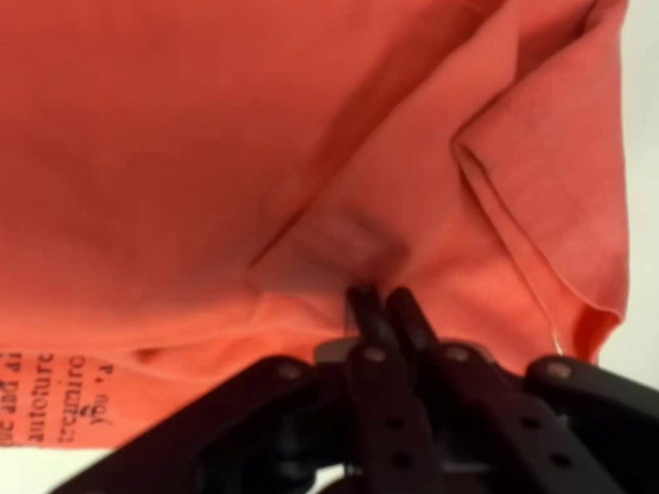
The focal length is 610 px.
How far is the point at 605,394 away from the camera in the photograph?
0.386 ft

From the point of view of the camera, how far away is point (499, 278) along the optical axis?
7.26 inches

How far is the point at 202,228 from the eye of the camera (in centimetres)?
15.9

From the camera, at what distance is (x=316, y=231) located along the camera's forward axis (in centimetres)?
16.5

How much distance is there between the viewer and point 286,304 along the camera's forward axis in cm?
17.0

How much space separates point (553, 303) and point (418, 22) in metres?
0.092

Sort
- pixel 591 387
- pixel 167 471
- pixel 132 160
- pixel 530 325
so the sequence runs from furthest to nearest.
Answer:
pixel 530 325
pixel 132 160
pixel 591 387
pixel 167 471

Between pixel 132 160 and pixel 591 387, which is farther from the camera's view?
pixel 132 160

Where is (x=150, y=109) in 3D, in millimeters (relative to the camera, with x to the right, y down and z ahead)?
(-43, -33, 144)

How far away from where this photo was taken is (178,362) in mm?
173

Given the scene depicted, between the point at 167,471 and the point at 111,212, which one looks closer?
the point at 167,471

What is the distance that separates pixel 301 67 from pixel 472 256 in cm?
7.3

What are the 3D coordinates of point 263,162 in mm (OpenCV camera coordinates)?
(-17, -22, 159)

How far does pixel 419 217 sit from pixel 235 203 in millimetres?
50

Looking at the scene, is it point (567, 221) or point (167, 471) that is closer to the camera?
point (167, 471)

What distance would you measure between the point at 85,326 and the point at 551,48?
144 mm

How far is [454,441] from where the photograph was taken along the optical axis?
0.115 m

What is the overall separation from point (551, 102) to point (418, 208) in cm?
4.5

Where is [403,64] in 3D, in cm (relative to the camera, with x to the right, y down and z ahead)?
(1.9, -4.7, 16.2)

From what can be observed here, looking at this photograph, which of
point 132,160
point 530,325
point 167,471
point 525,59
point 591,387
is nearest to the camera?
point 167,471

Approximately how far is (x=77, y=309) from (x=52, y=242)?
0.061ft

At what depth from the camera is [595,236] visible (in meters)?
0.186

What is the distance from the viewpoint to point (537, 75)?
167 millimetres
